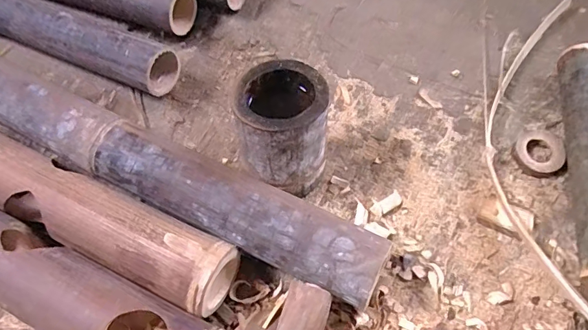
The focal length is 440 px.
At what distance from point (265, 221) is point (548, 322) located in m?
0.31

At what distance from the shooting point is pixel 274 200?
0.45 meters

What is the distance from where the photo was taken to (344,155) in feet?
1.84

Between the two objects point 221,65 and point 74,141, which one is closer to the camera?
point 74,141

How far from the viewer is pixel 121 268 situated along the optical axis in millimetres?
435

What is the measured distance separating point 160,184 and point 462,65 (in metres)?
0.44

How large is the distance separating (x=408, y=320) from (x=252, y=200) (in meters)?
0.20

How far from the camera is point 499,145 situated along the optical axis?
21.75 inches

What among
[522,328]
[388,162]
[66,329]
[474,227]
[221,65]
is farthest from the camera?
[221,65]

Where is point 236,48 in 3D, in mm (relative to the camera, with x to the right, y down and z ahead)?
(-88, -178, 667)

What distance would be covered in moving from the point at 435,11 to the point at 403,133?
0.751ft

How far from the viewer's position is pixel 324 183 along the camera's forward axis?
1.766ft

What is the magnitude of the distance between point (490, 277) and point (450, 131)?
191mm

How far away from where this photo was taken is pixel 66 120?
1.666ft

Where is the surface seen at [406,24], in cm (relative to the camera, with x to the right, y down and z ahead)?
(17.1, -21.4, 66.3)

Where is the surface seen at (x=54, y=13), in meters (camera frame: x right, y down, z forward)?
(-0.341, -0.216, 0.618)

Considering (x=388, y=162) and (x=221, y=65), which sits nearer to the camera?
(x=388, y=162)

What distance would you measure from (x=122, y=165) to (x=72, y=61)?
23.0 centimetres

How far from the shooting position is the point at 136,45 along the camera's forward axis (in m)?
0.57

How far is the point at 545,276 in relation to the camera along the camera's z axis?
0.47 meters

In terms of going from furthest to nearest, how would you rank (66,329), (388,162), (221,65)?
(221,65) > (388,162) > (66,329)

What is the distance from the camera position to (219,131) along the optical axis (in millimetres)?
610

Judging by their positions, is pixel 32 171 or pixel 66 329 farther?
pixel 32 171
